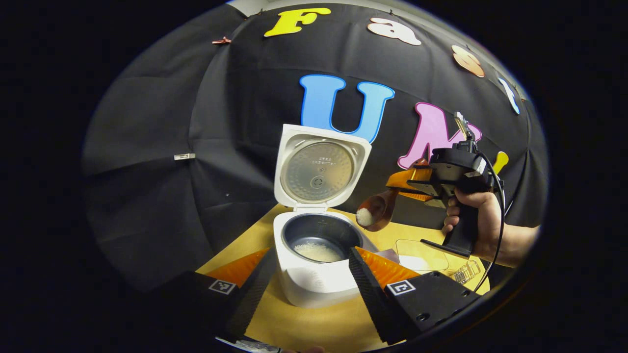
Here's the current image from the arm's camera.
Range to the white rice cooker at [314, 274]? 19.4 cm
How far into the scene is the tray at [422, 250], counting from the camera? 48.7 cm
Could you work out the distance between the tray at [422, 250] and the white rice cooker at [314, 274]? 57.1 cm
Pick the nearer of the point at [419, 133] and the point at [219, 219]. the point at [419, 133]
Identify the one closer to the camera: the point at [411, 232] or the point at [299, 65]. the point at [299, 65]
how far away is the point at [356, 232] from the camera in this shot 38.6 cm
